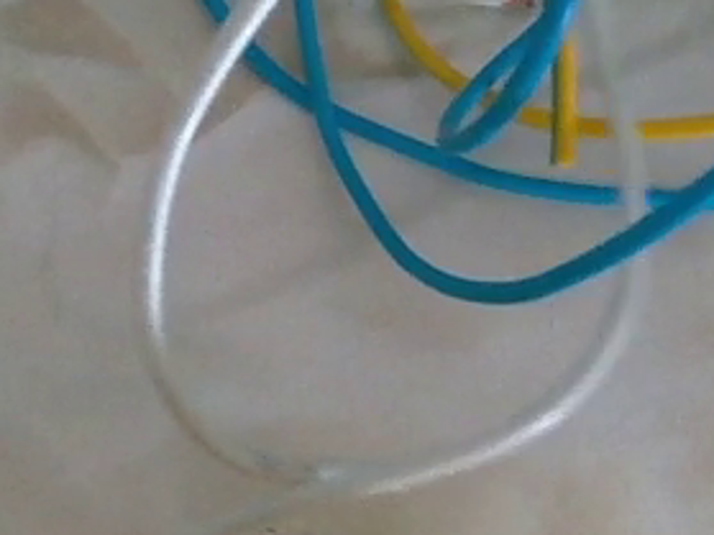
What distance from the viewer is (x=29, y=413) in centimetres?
9.9

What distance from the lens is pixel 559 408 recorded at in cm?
10.4

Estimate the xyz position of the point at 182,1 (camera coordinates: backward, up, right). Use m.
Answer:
(-0.105, 0.028, -0.018)

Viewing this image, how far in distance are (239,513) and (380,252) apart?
0.098 ft

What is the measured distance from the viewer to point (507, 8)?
0.356ft

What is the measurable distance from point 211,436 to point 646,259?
4.7cm

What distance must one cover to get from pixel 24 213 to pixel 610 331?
0.200 feet

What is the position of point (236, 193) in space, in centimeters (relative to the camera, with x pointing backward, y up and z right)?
(-10.3, 0.8, -1.2)

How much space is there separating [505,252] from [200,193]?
32 millimetres

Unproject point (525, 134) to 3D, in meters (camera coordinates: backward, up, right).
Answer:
(-0.107, 0.014, 0.017)

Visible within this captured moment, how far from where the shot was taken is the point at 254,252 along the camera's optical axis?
103 mm

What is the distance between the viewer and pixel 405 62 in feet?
0.350

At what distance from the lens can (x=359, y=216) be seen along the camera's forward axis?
0.342 feet

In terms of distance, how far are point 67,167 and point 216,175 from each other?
1.5cm

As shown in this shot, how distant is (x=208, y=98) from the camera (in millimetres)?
104

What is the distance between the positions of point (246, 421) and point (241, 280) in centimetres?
1.4

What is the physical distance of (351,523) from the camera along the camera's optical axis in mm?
101

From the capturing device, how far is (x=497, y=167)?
10.6 cm
